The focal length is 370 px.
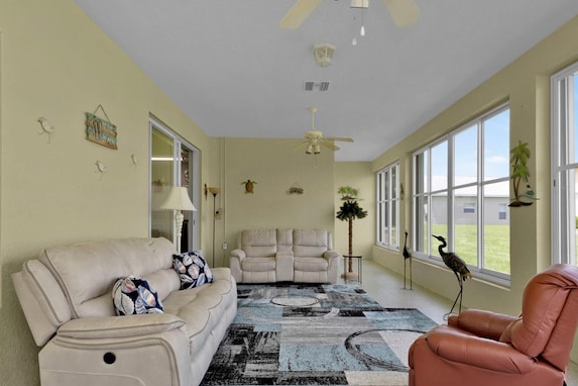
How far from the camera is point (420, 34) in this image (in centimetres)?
316

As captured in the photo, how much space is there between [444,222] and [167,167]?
4321 millimetres

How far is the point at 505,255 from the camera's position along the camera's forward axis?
4130 mm

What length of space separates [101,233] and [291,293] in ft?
10.2

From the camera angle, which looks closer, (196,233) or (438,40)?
(438,40)

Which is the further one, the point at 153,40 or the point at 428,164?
the point at 428,164

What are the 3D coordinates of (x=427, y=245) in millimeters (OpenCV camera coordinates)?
(2452, 923, 6484)

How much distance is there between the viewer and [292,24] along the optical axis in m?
2.13

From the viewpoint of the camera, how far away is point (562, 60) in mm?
3060

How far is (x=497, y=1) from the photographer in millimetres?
2677

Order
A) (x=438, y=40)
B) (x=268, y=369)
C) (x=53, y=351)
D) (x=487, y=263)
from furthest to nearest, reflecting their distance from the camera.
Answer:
(x=487, y=263) → (x=438, y=40) → (x=268, y=369) → (x=53, y=351)

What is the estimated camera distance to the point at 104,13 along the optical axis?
2.90m

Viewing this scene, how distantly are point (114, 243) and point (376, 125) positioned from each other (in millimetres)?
4730

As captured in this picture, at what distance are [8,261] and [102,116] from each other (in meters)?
1.52

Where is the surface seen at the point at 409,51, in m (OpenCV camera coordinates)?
(1.13, -1.34, 3.46)

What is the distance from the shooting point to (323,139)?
16.7 feet

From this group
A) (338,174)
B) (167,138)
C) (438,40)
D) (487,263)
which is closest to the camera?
(438,40)

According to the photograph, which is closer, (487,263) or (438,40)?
(438,40)

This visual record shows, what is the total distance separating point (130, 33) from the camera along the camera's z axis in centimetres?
320

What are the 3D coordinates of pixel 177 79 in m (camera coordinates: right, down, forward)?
(-1.30, -1.32, 4.24)

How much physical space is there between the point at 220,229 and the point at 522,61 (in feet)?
18.5

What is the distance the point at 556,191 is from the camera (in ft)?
10.8

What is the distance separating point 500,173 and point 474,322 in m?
2.44
